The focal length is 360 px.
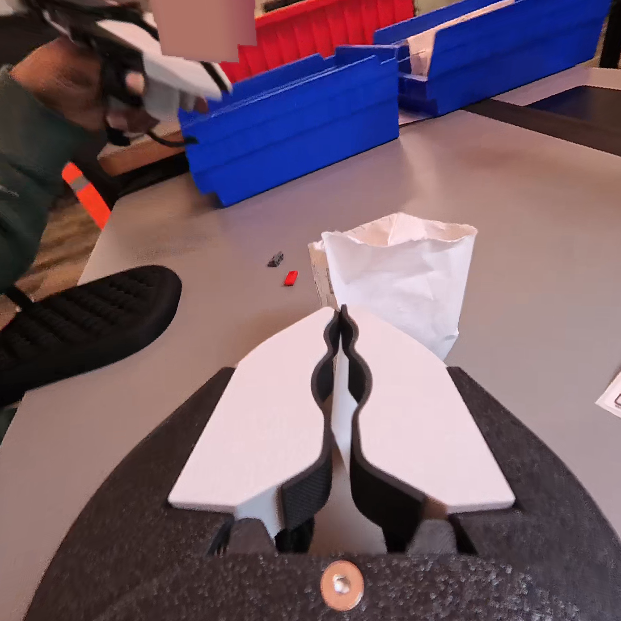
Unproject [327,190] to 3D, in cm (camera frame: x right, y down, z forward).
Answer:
(2.5, -14.4, 44.8)

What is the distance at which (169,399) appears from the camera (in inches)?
10.03

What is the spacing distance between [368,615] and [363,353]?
0.206 feet

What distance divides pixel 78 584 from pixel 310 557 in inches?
1.36

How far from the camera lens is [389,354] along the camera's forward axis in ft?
0.323

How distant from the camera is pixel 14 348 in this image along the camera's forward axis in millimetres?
334

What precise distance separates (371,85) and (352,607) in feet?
1.711

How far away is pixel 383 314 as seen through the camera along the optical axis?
0.141 m

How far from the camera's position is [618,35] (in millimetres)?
1719

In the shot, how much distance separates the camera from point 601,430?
0.493ft

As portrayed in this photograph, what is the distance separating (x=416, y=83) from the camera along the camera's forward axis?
526mm

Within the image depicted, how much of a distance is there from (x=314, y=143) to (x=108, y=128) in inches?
8.95

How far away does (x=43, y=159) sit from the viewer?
37.6cm

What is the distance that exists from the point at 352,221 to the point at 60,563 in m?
0.350

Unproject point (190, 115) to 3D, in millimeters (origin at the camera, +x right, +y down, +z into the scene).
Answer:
(-168, -280, 561)

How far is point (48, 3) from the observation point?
30.0cm

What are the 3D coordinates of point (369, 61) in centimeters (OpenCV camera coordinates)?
(7.4, -29.0, 43.8)
